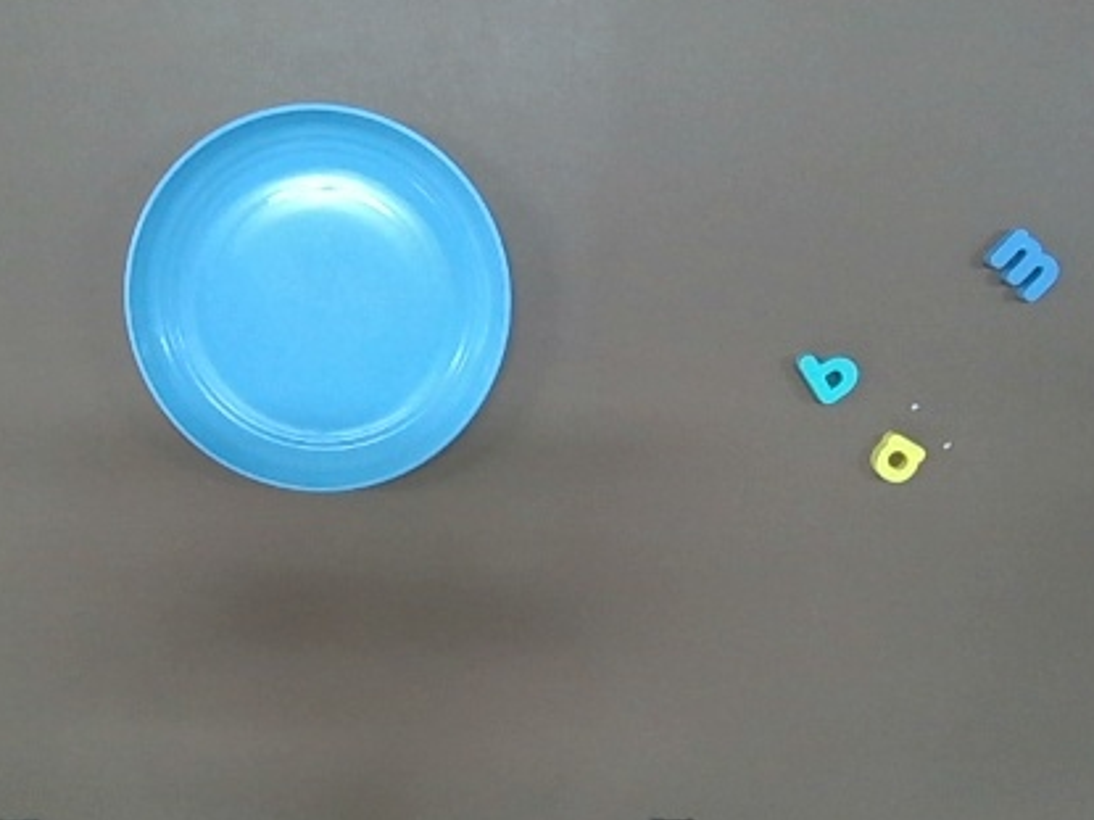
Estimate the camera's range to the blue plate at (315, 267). 0.538 m
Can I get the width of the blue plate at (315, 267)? 0.197 m
